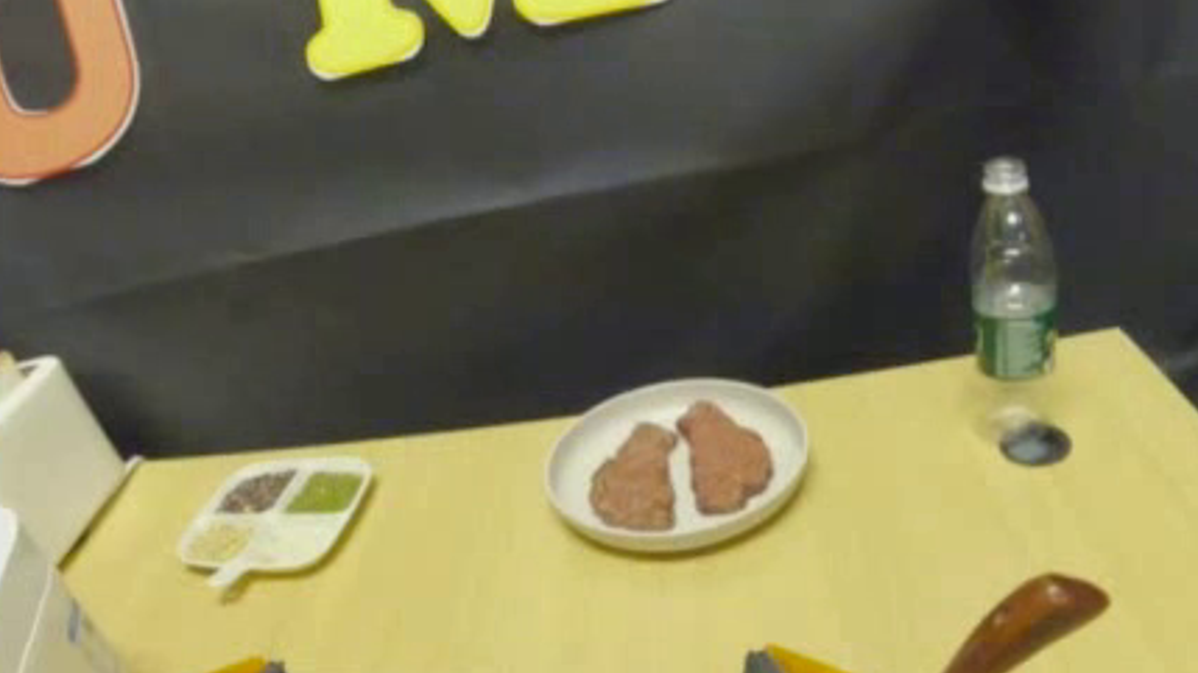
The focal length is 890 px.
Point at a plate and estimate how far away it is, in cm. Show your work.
Position in the image: (663, 400)
Endpoints: (548, 466), (805, 466)
Span in pixels = 805 - 548 = 257 px
True span ≈ 20.3 cm
Distance = focal length × true span / span in pixels = 890 × 20.3 / 257 = 70.3 cm
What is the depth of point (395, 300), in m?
0.893
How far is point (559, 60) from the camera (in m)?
0.797
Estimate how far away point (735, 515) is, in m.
0.610
